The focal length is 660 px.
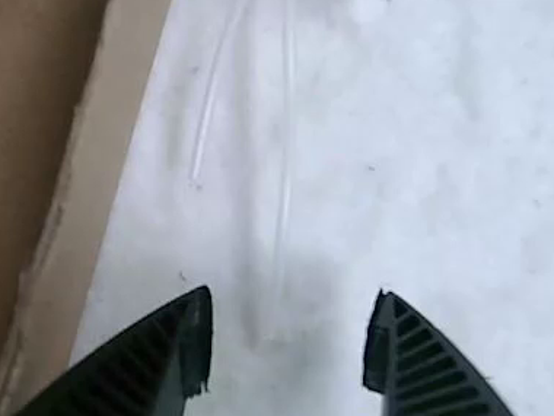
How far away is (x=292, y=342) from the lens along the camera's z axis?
14.1 cm

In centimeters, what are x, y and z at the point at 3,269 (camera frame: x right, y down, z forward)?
(-5.9, 1.3, 14.1)

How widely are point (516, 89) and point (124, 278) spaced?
0.313 ft

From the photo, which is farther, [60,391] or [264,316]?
[264,316]

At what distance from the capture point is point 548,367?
0.142 m

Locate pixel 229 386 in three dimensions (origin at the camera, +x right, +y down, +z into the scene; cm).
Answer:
(-1.0, 3.8, 13.9)

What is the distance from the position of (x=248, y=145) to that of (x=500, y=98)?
57 mm

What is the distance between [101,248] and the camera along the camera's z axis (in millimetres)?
141

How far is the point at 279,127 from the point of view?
0.480 feet

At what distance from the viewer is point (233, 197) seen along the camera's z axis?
0.472 feet

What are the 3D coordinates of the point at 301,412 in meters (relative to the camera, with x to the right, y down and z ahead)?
(0.005, 0.044, 0.139)

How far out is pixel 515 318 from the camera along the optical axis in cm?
14.3

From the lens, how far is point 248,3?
149mm

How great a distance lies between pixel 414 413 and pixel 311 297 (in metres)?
0.048

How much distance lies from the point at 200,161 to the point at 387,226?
0.043 metres

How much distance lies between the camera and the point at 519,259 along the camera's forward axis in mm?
144

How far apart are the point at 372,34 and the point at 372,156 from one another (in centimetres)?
2.8

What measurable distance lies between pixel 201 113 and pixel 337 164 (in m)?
0.032

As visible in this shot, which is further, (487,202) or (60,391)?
(487,202)

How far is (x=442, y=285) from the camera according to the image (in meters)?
0.143
